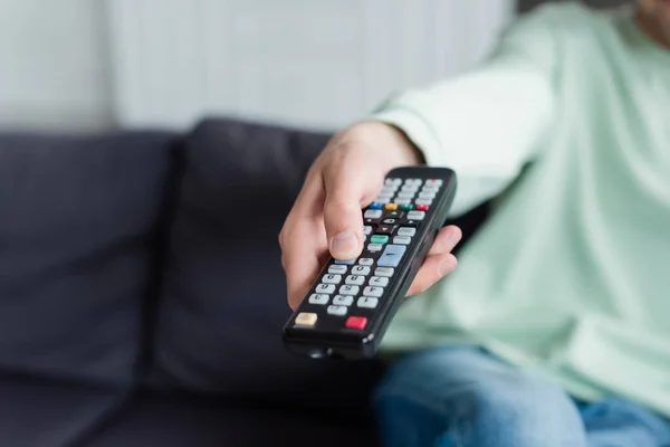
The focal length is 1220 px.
### Hey, how wide's the remote control @ (375, 272) in inches? A rough figure will do.
~2 inches

